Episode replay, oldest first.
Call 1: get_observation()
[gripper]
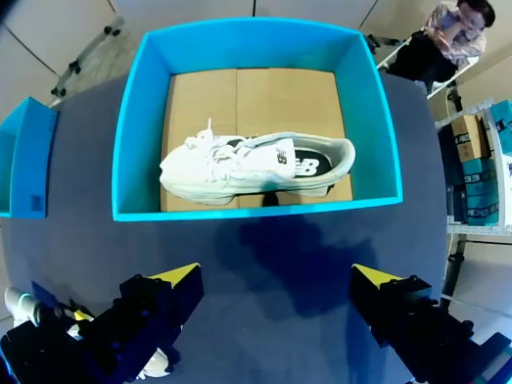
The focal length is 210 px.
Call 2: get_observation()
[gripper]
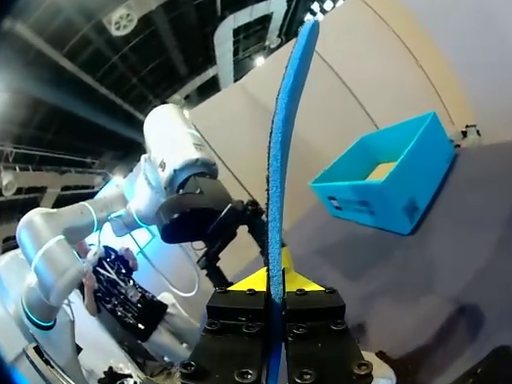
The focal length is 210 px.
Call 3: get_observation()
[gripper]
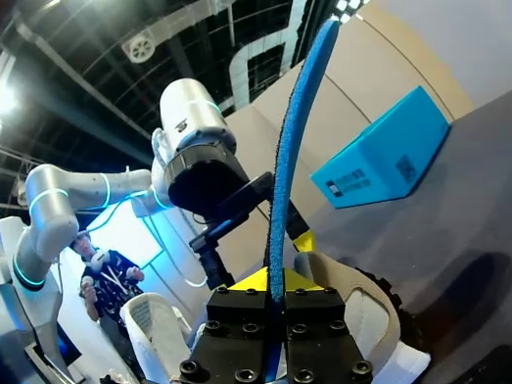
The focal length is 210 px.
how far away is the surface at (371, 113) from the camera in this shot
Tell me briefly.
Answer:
171.3 cm from the camera.
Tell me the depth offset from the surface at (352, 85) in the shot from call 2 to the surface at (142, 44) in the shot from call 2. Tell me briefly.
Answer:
145.5 cm more distance.
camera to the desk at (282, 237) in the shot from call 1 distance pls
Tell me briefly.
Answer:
That's 35.1 cm.
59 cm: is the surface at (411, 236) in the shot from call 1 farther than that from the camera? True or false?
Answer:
false
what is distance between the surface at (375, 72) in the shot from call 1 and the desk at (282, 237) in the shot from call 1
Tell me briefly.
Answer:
Estimated: 31.9 cm.
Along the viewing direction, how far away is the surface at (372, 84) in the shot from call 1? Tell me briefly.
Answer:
It's 25.3 cm away.
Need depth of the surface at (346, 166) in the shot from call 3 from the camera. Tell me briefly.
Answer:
43.5 cm, roughly.
